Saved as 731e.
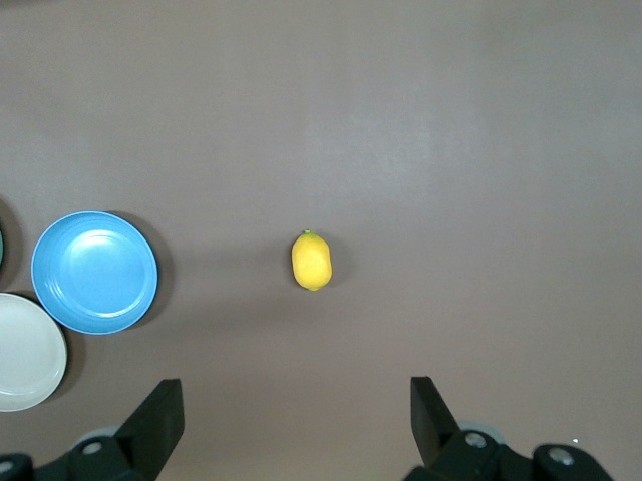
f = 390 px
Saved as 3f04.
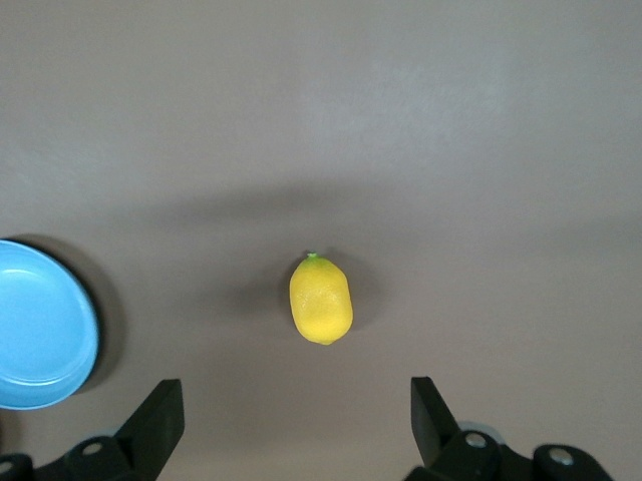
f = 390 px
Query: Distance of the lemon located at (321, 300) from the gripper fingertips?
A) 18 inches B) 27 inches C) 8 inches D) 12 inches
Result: C
